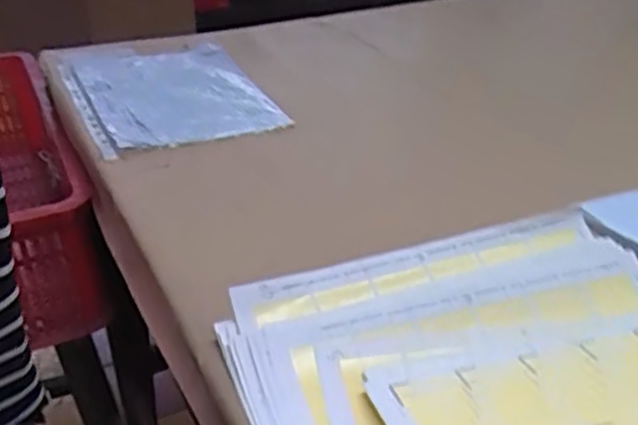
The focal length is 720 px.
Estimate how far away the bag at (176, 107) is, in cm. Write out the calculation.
Edge pixels: (58, 65), (293, 123)
Actual size: about 31.6 cm
Size in pixels = sqrt((293 - 58)^2 + (123 - 65)^2) = 242 px
Depth = focal length * actual size / size in pixels = 720 * 31.6 / 242 = 94.0 cm
